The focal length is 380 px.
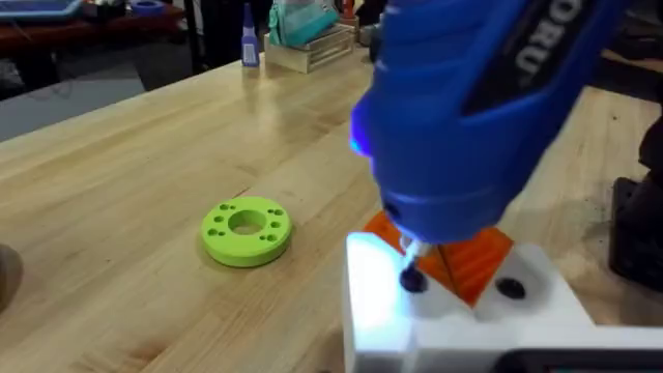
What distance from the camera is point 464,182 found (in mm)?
107

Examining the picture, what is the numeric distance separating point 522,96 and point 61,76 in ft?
5.69

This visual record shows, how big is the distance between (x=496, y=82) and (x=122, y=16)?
63.25 inches

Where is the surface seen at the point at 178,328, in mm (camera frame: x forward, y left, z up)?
(309, 123, -113)

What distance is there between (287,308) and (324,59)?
2.006 ft

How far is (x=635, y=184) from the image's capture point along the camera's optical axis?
50.3 cm

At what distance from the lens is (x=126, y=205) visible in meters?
0.42

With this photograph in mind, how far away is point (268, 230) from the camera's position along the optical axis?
376 mm

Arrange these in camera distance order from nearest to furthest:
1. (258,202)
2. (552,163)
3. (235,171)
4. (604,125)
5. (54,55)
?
(258,202)
(235,171)
(552,163)
(604,125)
(54,55)

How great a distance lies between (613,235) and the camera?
422 mm

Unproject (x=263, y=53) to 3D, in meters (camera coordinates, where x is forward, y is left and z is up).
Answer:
(0.843, 0.145, 0.306)

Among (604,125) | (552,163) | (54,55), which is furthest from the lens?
(54,55)

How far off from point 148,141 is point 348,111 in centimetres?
31.7

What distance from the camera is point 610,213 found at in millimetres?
473

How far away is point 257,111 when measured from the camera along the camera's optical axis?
625mm

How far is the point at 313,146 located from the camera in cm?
54.7

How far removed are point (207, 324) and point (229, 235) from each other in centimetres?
8.6

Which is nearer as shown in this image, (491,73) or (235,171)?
(491,73)

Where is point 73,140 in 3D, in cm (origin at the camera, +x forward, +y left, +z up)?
(51.7, 35.1, 6.8)

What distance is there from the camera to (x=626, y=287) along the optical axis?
379 mm

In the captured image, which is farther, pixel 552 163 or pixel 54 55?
pixel 54 55

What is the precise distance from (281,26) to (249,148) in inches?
11.15

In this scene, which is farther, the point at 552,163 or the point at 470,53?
the point at 552,163
